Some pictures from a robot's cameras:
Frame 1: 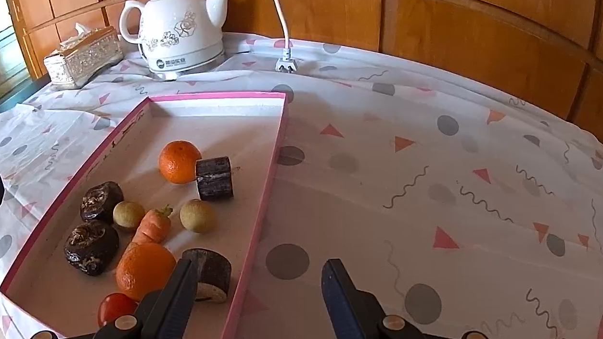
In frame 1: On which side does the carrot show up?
Left

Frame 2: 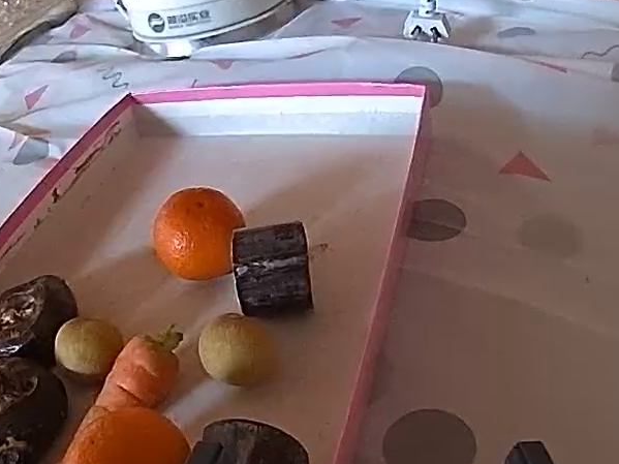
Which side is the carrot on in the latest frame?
Left

